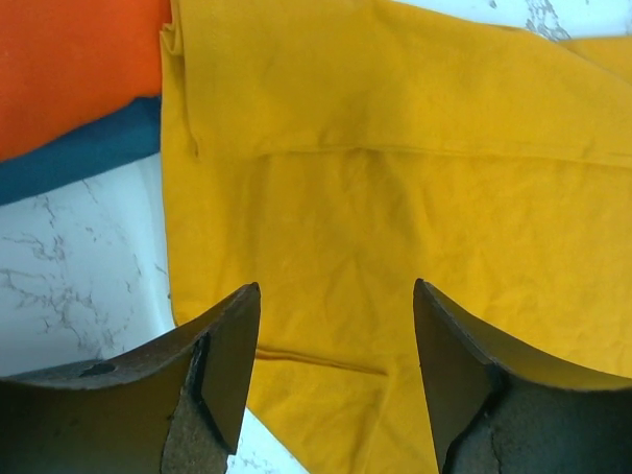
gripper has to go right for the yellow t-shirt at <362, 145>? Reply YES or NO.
YES
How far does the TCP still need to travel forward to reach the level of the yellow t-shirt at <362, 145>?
Roughly 11.8cm
